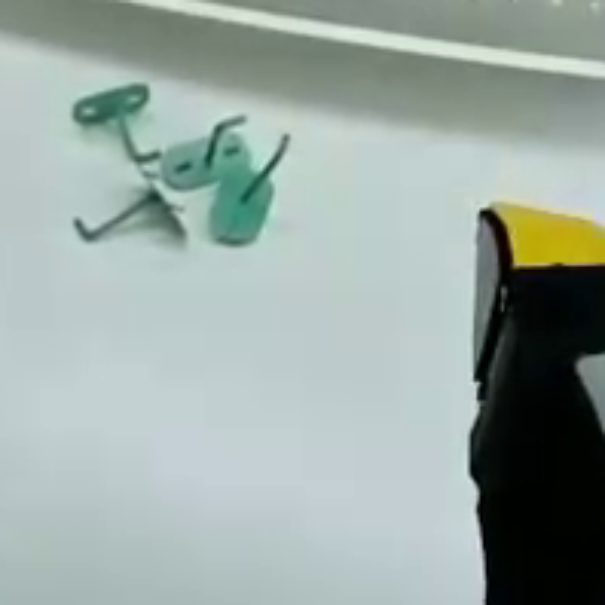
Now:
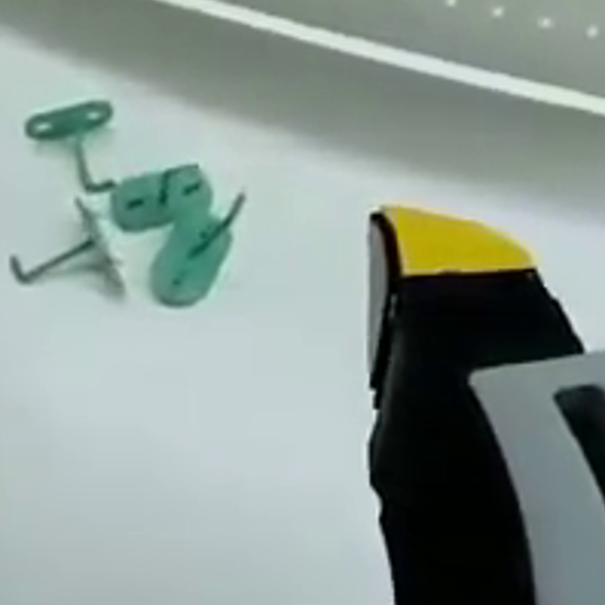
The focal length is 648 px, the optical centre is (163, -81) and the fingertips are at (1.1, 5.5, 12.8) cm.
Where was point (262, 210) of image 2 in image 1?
[296, 164]
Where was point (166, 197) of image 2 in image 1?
[211, 158]
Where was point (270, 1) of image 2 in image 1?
[274, 1]
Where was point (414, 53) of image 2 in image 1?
[403, 35]
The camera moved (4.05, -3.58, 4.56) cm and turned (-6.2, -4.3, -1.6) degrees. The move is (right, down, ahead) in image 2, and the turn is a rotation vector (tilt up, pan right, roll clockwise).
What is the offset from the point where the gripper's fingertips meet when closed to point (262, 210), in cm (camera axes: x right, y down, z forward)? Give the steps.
Same point in image 1: (296, 164)
Lens distortion: noticeable, but triangulation still works here
Corrected for the turn = (296, 164) rotated by (6.2, 4.3, 1.6) degrees = (336, 94)
Parallax in y = 94 − 210 = -116 px
Pixels from centre = 94 − (-81) = 175 px
Depth = (focal length × move down − pixels from centre × move ahead) / parallax = (648 × (-3.58) − 175 × 4.56) / (-116) = (-2319.84 − 798) / (-116) = -3117.84 / (-116) = 26.9 cm
Right of the camera ≈ 4.5 cm
Down from the camera ≈ 13.2 cm
Offset = (right, down, depth) − fingertips = (4.5, 13.2, 26.9) − (1.1, 5.5, 12.8) = (3.4, 7.7, 14.1) cm
Would closing now pinch that exact spot? no
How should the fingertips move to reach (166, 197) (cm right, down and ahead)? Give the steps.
Same point in image 1: (211, 158)
Lens distortion: noticeable, but triangulation still works here
Corrected for the turn = (211, 158) rotated by (6.2, 4.3, 1.6) degrees = (252, 84)
Parallax in y = 84 − 197 = -113 px
Pixels from centre = 84 − (-81) = 165 px
Depth = (focal length × move down − pixels from centre × move ahead) / parallax = (648 × (-3.58) − 165 × 4.56) / (-113) = (-2319.84 − 752.4) / (-113) = -3072.24 / (-113) = 27.2 cm
Right of the camera ≈ 0.2 cm
Down from the camera ≈ 12.5 cm
Offset = (right, down, depth) − fingertips = (0.2, 12.5, 27.2) − (1.1, 5.5, 12.8) = (-0.9, 7.0, 14.4) cm
Would closing now pinch that exact spot? no
